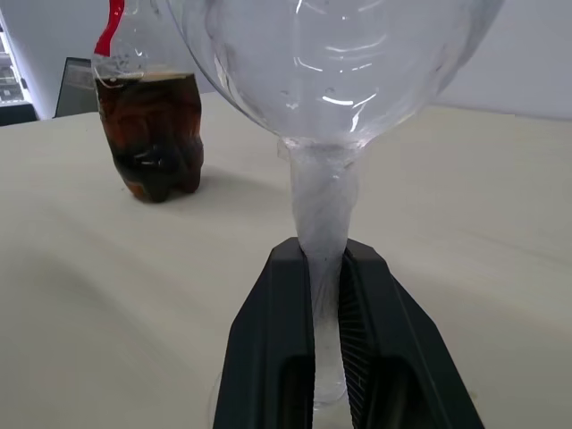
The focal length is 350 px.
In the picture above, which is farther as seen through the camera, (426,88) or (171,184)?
(171,184)

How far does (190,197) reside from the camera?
1.057 feet

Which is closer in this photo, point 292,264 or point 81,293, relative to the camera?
point 292,264

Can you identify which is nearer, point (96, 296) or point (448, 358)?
point (448, 358)

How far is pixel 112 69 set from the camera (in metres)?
0.24

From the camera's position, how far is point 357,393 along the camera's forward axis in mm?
68

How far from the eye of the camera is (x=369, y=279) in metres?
0.07

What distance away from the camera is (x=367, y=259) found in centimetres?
8.0

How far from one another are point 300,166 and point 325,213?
0.039 feet

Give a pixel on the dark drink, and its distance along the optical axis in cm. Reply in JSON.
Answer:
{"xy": [147, 134], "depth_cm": 26.4}

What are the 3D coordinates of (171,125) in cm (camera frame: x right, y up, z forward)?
(-8.4, 6.8, 27.2)

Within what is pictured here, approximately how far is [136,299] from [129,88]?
0.15 meters

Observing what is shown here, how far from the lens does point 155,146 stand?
271 millimetres

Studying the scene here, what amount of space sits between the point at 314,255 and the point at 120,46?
0.752 ft

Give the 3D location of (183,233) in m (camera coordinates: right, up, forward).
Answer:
(-0.072, -0.015, 0.264)

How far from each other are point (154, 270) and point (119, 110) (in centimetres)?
11.8

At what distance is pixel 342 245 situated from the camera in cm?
8.2

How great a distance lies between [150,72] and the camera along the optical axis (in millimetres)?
252
